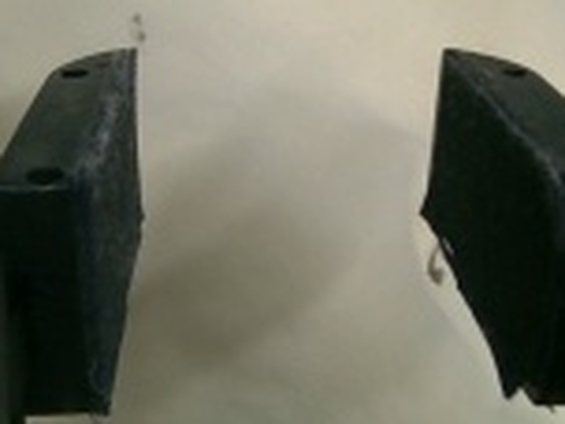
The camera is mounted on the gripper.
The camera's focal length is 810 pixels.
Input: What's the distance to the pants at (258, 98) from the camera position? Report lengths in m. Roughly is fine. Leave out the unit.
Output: 0.18
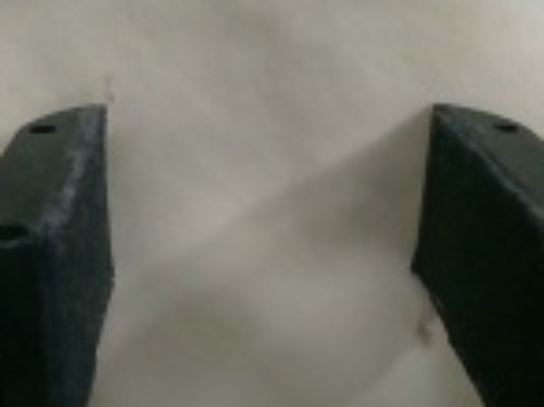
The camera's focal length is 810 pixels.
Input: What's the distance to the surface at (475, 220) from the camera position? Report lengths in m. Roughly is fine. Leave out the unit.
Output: 0.10
